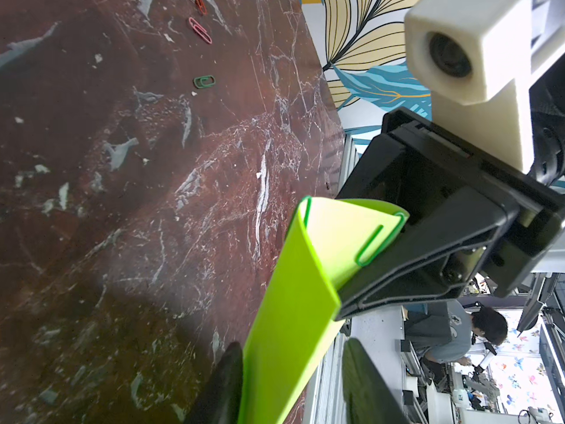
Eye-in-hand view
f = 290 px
If the lime green document at (362, 228) were picked up and set down right beside the green paperclip at (203, 81), would it have moved mostly away from the camera or toward the camera?
Answer: away from the camera
To get the lime green document at (362, 228) sharp after focusing on the green paperclip at (203, 81), would the focus have to move farther out?
Answer: no
Between the lime green document at (362, 228) and the green paperclip at (203, 81), which has the larger pixel column number, counting from the image's left edge: the lime green document at (362, 228) or the green paperclip at (203, 81)?
Answer: the lime green document
Suppose a coordinate system puts the green paperclip at (203, 81) at a lower x than the lime green document at (362, 228). Toward which image side, left or right, does x increase?
Answer: right
